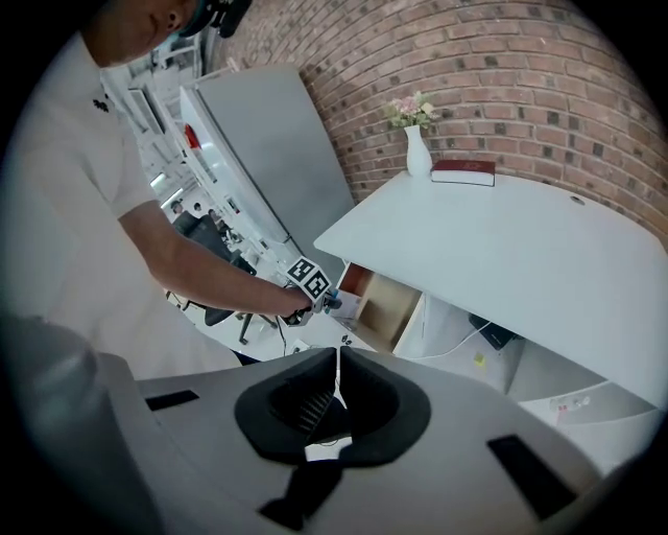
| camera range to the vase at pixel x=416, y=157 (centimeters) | 53.1 |
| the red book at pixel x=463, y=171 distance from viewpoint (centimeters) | 40.1 |
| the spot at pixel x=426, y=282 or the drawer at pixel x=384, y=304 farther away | drawer at pixel x=384, y=304 |
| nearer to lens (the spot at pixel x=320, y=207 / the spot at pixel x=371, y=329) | spot at pixel x=371, y=329 |
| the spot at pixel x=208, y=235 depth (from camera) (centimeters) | 123.5 |
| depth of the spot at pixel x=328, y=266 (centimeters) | 110.5 |
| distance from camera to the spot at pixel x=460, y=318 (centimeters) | 83.1 |
